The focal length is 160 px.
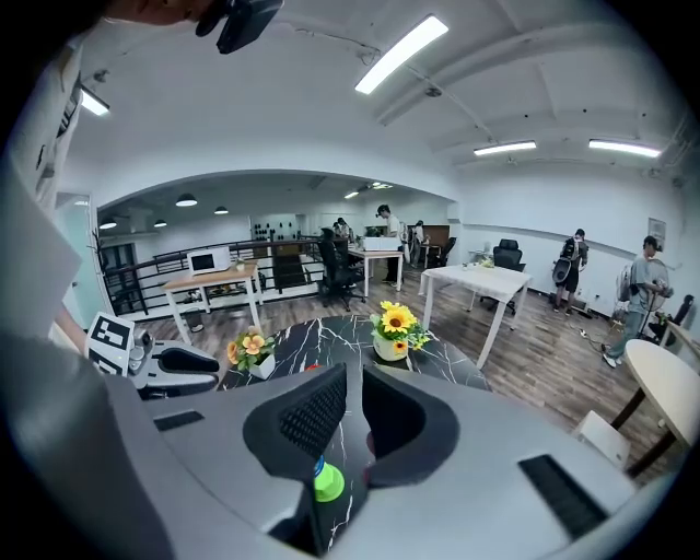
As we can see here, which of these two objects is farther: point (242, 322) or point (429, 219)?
point (429, 219)

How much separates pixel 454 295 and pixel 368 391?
3467mm

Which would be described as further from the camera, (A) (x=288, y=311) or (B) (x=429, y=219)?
(B) (x=429, y=219)

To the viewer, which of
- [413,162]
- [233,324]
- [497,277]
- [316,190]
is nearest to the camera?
[497,277]

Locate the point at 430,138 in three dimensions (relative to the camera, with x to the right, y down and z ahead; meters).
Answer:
(1.875, -3.576, 3.018)

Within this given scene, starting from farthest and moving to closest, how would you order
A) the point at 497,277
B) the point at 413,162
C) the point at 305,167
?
the point at 413,162 → the point at 305,167 → the point at 497,277

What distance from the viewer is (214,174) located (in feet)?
6.009

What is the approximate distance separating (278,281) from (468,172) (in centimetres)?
576.2

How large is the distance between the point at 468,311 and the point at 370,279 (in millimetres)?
2260

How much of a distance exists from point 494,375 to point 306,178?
255.33 inches

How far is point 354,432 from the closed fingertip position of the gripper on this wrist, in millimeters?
330

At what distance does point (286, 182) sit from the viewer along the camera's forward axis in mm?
4653

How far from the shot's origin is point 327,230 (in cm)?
220.7

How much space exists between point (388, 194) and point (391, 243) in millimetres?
4061

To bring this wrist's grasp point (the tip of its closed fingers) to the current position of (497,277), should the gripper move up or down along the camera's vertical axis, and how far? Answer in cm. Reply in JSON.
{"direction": "up", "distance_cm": 12.6}

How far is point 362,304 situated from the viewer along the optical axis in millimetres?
2635

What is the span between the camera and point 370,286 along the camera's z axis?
352.9cm

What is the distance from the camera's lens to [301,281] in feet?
10.989

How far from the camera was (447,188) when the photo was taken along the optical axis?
3.862 metres

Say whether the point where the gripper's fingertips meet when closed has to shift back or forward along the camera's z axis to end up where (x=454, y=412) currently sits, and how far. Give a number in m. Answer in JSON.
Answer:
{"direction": "back", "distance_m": 0.056}

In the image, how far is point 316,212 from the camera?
5370mm

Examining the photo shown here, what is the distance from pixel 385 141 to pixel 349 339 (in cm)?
397.7

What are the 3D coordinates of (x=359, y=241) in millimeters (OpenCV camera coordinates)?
(120, -917, 3422)

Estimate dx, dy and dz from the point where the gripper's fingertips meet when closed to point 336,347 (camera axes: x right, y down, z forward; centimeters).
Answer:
(-5.7, 17.8, 47.3)

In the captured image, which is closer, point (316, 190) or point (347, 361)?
point (347, 361)

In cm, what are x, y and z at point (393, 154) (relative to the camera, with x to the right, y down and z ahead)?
(85.5, -281.0, 297.3)

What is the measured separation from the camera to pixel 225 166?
5.915 ft
